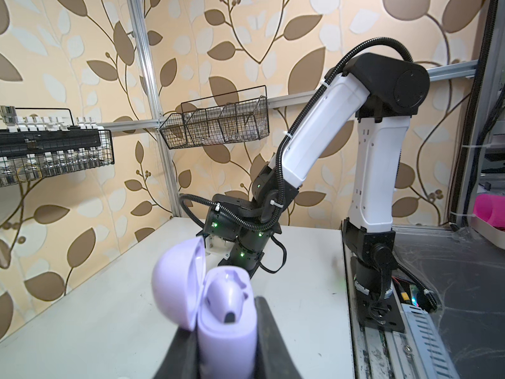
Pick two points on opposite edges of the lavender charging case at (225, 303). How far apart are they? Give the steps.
Real span ≈ 2.7 cm
Endpoints: (185, 329), (251, 287)
Apparent span = √((251 − 185)² + (329 − 287)²) = 78 px
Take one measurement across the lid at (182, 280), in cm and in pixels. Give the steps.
Real span ≈ 1.9 cm
Endpoints: (152, 276), (202, 284)
Apparent span = √((202 − 152)² + (284 − 276)²) = 51 px
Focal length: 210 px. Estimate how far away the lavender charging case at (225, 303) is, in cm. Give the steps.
Depth = focal length × real span ÷ apparent span = 210 × 2.7 ÷ 78 = 7.3 cm
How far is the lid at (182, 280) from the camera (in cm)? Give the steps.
Depth = focal length × real span ÷ apparent span = 210 × 1.9 ÷ 51 = 7.8 cm
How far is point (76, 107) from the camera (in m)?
0.65
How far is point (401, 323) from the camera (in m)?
0.38
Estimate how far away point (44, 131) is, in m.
0.44
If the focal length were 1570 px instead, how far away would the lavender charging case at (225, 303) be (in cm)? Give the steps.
Depth = focal length × real span ÷ apparent span = 1570 × 2.7 ÷ 78 = 54.3 cm
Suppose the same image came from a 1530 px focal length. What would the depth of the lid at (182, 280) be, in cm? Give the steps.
Depth = focal length × real span ÷ apparent span = 1530 × 1.9 ÷ 51 = 57.0 cm
